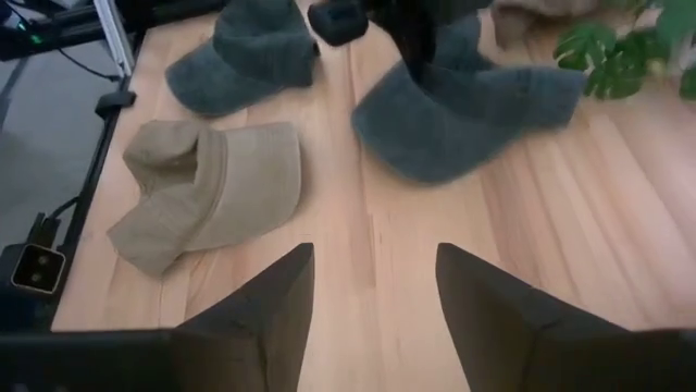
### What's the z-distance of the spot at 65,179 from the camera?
451 mm.

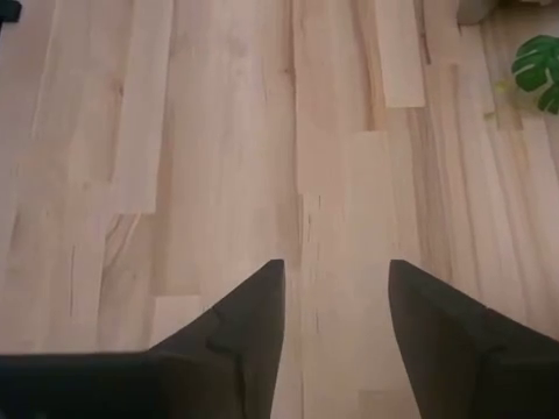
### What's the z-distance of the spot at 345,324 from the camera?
330 mm.

